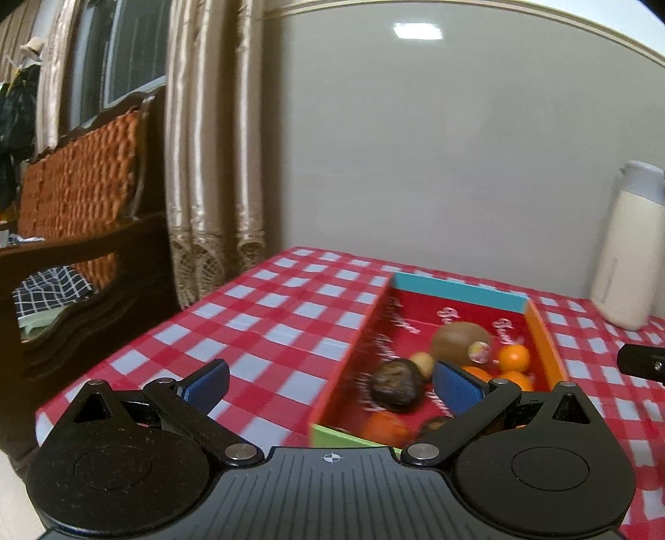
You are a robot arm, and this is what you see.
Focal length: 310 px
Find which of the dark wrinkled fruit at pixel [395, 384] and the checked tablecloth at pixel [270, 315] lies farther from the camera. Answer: The checked tablecloth
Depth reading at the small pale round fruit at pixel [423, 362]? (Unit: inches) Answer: 9.9 inches
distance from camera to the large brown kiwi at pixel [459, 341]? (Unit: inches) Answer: 9.6 inches
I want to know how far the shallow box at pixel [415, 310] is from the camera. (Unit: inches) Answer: 14.0 inches
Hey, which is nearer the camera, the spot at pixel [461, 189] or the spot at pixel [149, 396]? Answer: The spot at pixel [149, 396]
